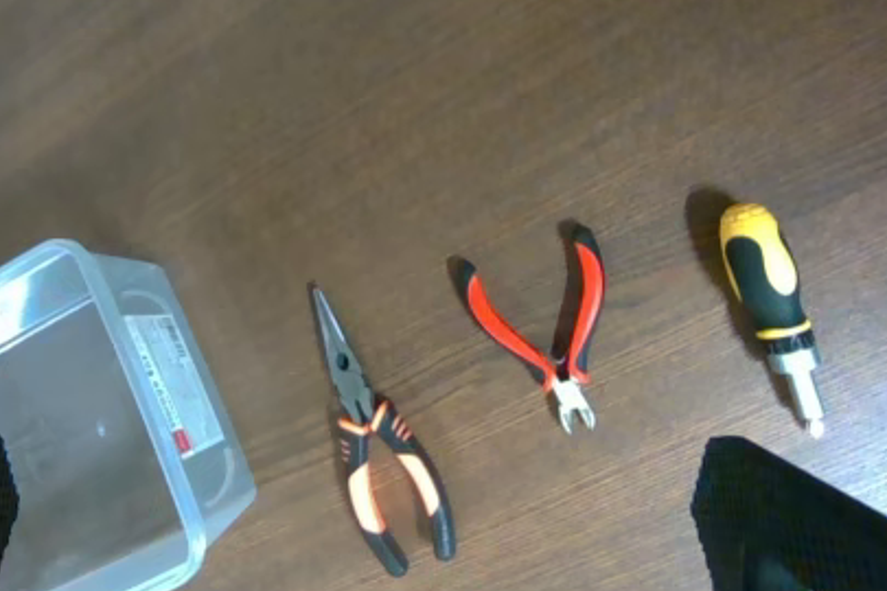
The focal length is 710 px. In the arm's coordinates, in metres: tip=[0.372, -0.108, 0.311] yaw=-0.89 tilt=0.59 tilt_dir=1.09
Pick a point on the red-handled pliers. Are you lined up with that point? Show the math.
Red-handled pliers: pixel (561, 366)
Where the gripper would land: (498, 331)
Error right in the picture ≈ 0.033 m
Error up in the picture ≈ -0.018 m
Picture right, in the arm's axes = (cos(yaw), sin(yaw)) = (cos(-0.89), sin(-0.89)) = (0.629, -0.777)
Picture up, in the arm's axes = (-sin(yaw), cos(yaw)) = (0.777, 0.629)
Move = error right × picture right + error up × picture up = 0.033 × (0.629, -0.777) + (-0.018) × (0.777, 0.629) = (0.007, -0.037) m
New position = tip + move = (0.372, -0.108) + (0.007, -0.037) = (0.379, -0.145) m
Distance to move = √(0.007² + (-0.037)²) = 0.038 m
Lined up (within 0.02 m)? 0.038 ≥ 0.02, so no
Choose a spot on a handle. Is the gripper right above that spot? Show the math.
Handle: pixel (761, 263)
Where the gripper would land: (498, 331)
Error right in the picture ≈ 0.128 m
Error up in the picture ≈ 0.037 m
Picture right, in the arm's axes = (cos(yaw), sin(yaw)) = (cos(-0.89), sin(-0.89)) = (0.629, -0.777)
Picture up, in the arm's axes = (-sin(yaw), cos(yaw)) = (0.777, 0.629)
Move = error right × picture right + error up × picture up = 0.128 × (0.629, -0.777) + 0.037 × (0.777, 0.629) = (0.109, -0.076) m
New position = tip + move = (0.372, -0.108) + (0.109, -0.076) = (0.481, -0.184) m
Distance to move = √(0.109² + (-0.076)²) = 0.133 m
Lined up (within 0.02 m)? 0.133 ≥ 0.02, so no
